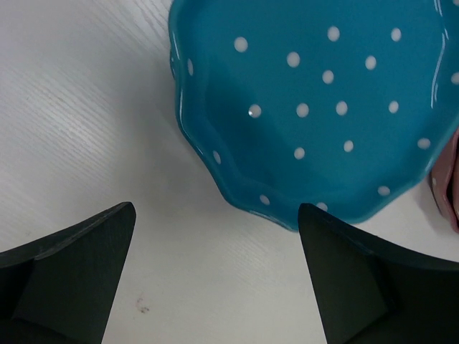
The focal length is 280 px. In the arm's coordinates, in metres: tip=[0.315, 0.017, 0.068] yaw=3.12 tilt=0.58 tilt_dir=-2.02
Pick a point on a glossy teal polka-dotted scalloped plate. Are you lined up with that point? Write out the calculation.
Glossy teal polka-dotted scalloped plate: pixel (320, 103)
Going straight down, the gripper lands at: (198, 172)
Offset right in the image ≈ 0.072 m
Offset up in the image ≈ 0.051 m
Image right, in the arm's axes = (cos(yaw), sin(yaw)) = (cos(3.12), sin(3.12)) = (-1.000, 0.022)
Image up, in the arm's axes = (-sin(yaw), cos(yaw)) = (-0.022, -1.000)
Move = offset right × image right + offset up × image up = 0.072 × (-1.000, 0.022) + 0.051 × (-0.022, -1.000) = (-0.073, -0.049) m
New position = tip + move = (0.315, 0.017) + (-0.073, -0.049) = (0.242, -0.032) m
Distance to move = √((-0.073)² + (-0.049)²) = 0.088 m
Lined up (within 0.02 m)? 0.088 ≥ 0.02, so no
